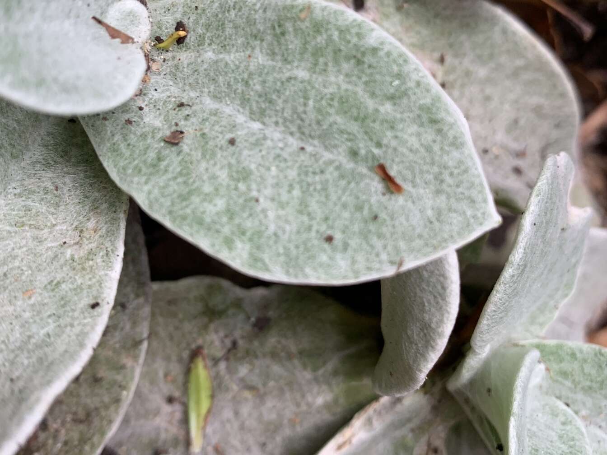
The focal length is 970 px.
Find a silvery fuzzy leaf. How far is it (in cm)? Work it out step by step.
Location: (293, 144)
Edges: (82, 119), (496, 216)
Apparent span = √((496 − 82)² + (216 − 119)²) = 425 px
Actual span ≈ 5.6 cm
Distance = focal length × actual span / apparent span = 970 × 5.6 / 425 = 12.8 cm
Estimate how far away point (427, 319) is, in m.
0.141
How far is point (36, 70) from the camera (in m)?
0.117
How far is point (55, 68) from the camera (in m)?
0.119
